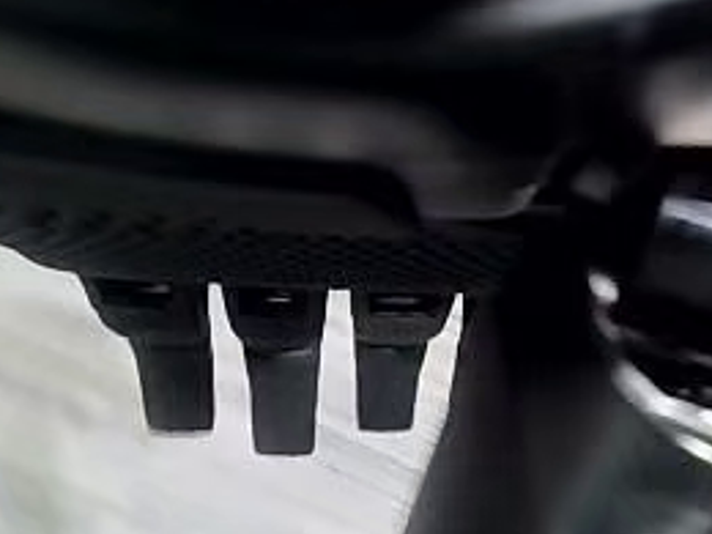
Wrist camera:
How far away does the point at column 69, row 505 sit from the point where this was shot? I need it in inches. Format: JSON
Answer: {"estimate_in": 21.6}
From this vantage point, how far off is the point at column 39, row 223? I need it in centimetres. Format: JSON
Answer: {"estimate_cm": 8.0}
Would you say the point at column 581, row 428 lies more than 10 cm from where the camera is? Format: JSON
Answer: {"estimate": false}
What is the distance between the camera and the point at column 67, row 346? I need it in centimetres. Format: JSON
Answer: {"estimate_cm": 58.0}
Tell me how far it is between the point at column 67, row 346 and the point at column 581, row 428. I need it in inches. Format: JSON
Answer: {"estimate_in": 22.1}
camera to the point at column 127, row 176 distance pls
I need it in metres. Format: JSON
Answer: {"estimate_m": 0.070}
